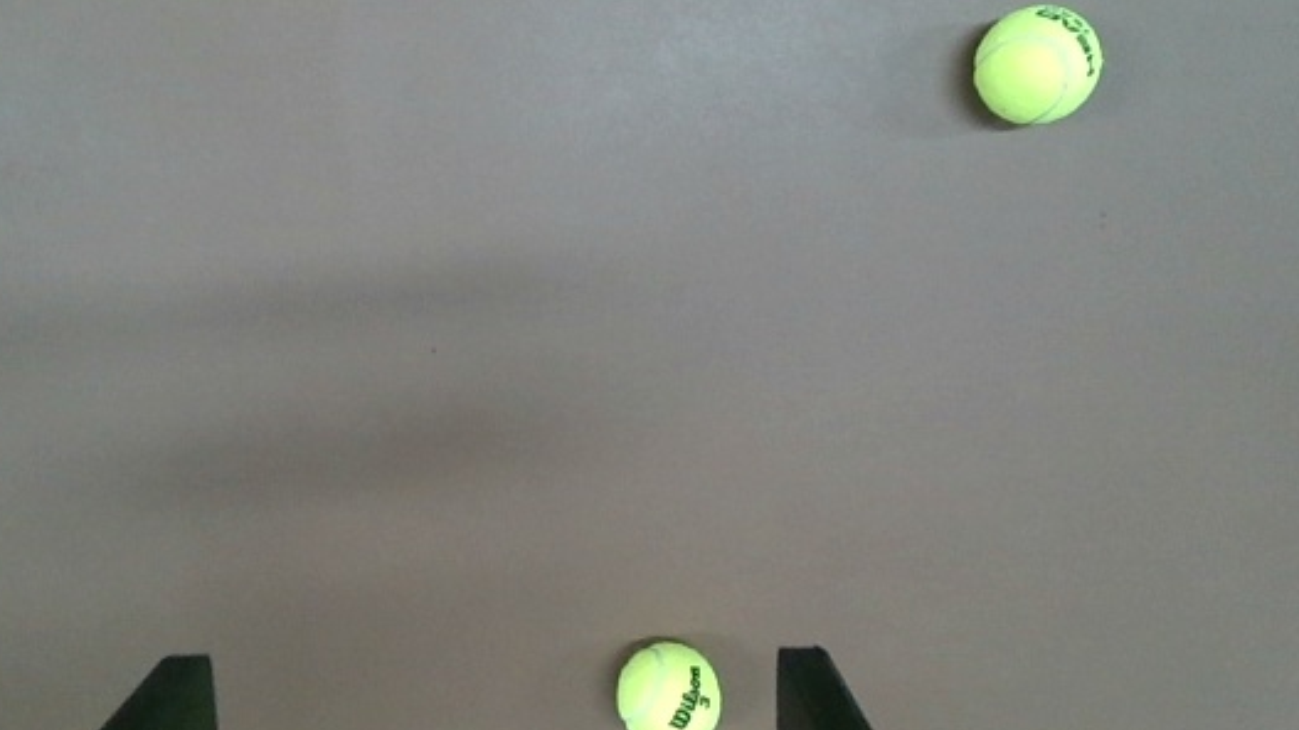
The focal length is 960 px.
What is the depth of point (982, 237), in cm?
60.2
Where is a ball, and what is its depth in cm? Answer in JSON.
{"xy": [1038, 55], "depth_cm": 52.5}
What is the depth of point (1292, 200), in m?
0.593
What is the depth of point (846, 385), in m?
0.623
